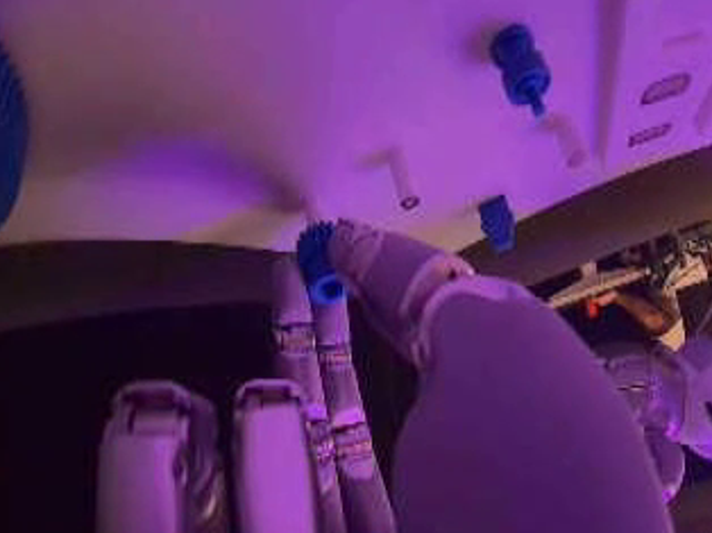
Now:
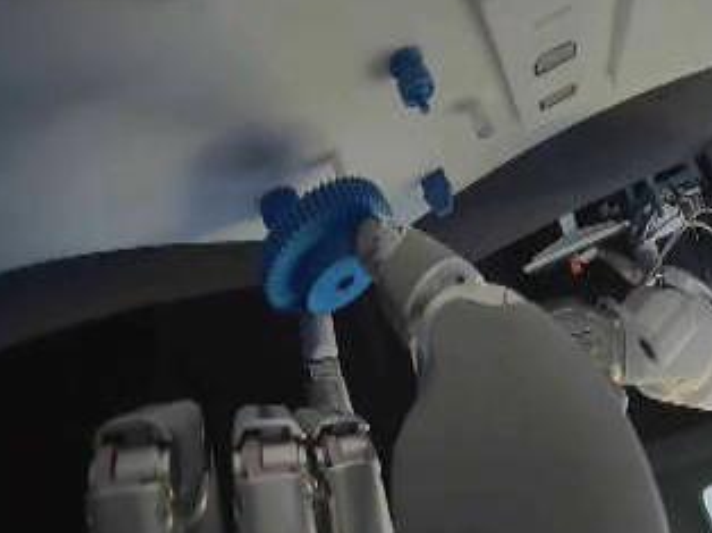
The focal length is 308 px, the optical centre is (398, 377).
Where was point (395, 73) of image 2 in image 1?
[499, 58]
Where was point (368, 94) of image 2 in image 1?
[464, 78]
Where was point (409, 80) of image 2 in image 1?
[520, 67]
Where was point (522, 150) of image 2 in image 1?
[590, 187]
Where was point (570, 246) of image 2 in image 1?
[588, 289]
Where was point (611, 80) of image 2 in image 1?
[699, 126]
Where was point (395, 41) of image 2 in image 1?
[506, 17]
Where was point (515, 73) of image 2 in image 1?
[623, 96]
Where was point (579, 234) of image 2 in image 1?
[598, 279]
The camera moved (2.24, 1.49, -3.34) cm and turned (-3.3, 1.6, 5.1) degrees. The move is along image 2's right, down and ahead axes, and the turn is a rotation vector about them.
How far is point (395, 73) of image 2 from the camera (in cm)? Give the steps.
Match in image 1: (499, 58)
Lens distortion: too large to triangulate
Depth by eye ~ 9.8 cm
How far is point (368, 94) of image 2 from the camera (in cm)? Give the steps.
Match in image 1: (464, 78)
Lens distortion: too large to triangulate
Depth by eye ~ 10.8 cm
